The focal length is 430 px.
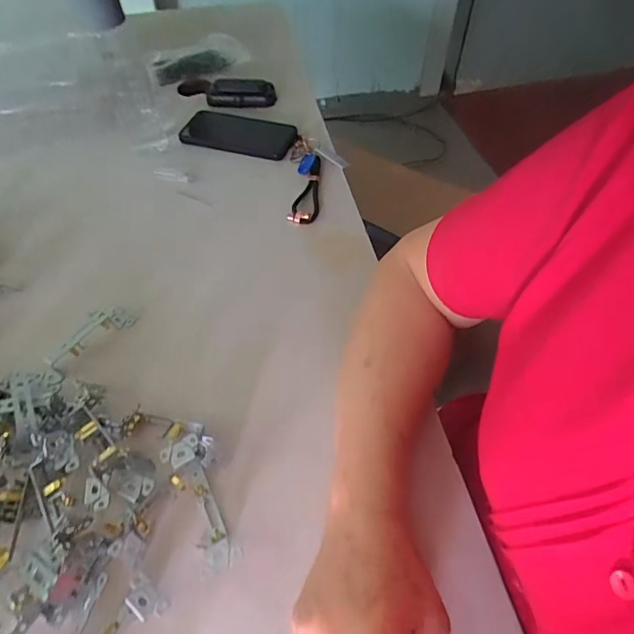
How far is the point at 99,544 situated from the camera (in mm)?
332

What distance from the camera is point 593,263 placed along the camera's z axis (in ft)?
0.778

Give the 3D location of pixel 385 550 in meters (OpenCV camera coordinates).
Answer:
(0.044, 0.151, 0.280)

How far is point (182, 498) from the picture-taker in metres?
0.353

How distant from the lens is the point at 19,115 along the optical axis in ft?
2.026

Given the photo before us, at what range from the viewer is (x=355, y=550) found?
0.287 metres

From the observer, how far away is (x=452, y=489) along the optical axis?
1.180 feet

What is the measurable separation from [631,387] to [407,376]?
0.544 feet

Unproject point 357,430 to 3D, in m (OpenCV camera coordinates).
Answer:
(0.031, 0.088, 0.335)

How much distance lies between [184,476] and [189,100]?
61.6 cm

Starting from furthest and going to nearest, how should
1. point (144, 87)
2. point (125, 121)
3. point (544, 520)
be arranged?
point (125, 121) > point (144, 87) > point (544, 520)

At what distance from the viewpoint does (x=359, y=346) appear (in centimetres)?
37.0

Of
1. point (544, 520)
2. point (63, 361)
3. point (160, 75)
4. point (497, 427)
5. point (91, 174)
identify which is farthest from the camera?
point (160, 75)

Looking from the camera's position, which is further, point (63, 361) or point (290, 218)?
point (290, 218)

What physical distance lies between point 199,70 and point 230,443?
66.8 centimetres

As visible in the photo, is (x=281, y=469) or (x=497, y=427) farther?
(x=281, y=469)

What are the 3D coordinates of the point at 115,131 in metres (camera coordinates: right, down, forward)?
(-0.290, -0.267, 0.623)

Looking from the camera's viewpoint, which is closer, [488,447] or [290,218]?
[488,447]

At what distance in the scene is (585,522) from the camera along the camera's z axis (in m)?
0.215

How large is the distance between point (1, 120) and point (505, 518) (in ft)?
2.577

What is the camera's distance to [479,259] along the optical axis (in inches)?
12.72

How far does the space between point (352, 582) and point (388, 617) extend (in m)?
0.028
